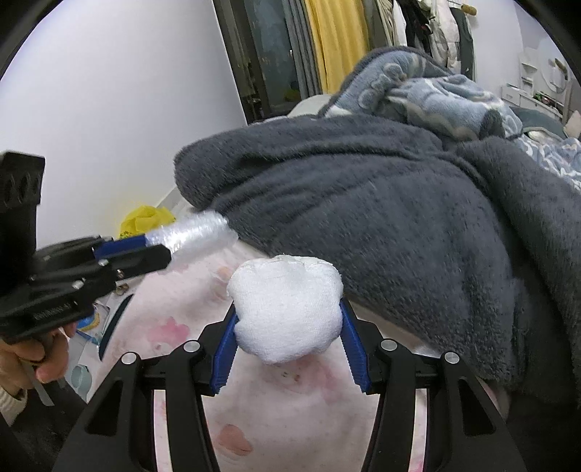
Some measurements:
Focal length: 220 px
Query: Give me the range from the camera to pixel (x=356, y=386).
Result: 0.145 metres
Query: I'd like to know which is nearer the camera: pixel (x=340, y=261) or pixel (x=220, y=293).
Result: Pixel (x=340, y=261)
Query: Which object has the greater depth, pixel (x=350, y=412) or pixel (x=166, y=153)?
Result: Pixel (x=166, y=153)
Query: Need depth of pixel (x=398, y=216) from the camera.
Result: 0.167 metres
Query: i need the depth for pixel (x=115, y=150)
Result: 0.854 metres
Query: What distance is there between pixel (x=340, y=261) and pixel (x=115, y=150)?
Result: 1.307 metres
